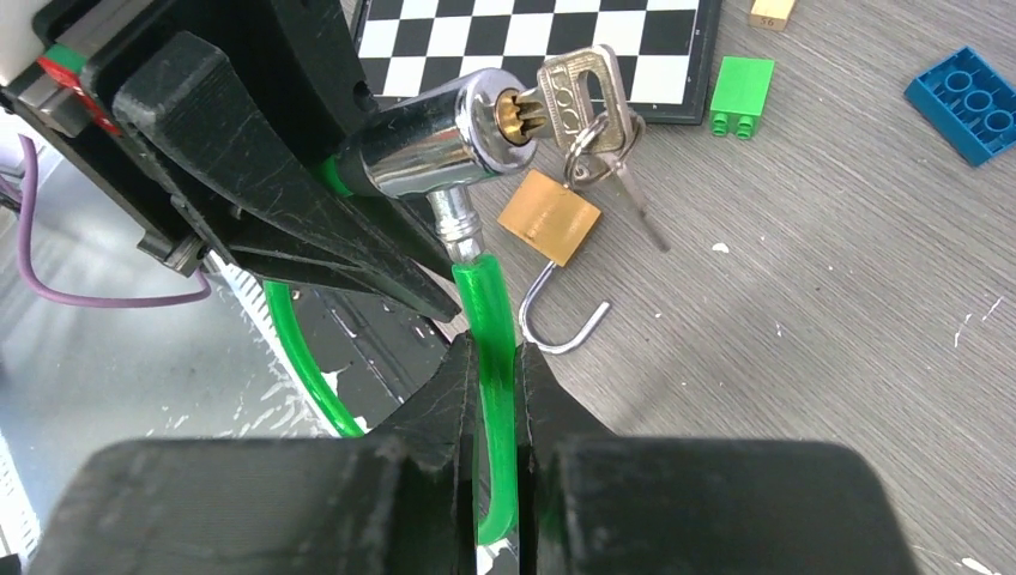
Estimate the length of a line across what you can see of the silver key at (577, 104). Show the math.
Actual span ≈ 2.1 cm
Opposite edges: (521, 116), (625, 94)
Span in pixels = √((625 - 521)² + (116 - 94)²) = 106 px
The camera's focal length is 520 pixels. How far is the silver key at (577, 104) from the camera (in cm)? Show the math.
Depth = focal length · actual span / span in pixels = 520 · 2.1 / 106 = 10.3 cm
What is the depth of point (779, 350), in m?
0.334
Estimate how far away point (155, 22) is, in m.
0.103
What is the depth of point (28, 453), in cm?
55.3
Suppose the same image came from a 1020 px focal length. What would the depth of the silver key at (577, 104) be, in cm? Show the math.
Depth = focal length · actual span / span in pixels = 1020 · 2.1 / 106 = 20.2 cm
